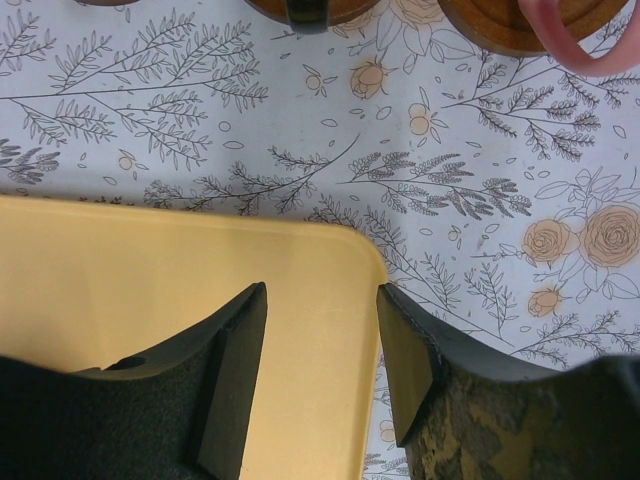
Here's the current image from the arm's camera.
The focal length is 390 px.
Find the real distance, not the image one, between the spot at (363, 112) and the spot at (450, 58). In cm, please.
5.5
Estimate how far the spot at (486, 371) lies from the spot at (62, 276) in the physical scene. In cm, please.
25.5
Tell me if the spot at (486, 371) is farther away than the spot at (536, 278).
no
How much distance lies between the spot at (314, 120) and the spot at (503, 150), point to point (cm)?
10.9
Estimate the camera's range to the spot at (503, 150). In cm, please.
22.3
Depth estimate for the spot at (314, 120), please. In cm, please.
22.0
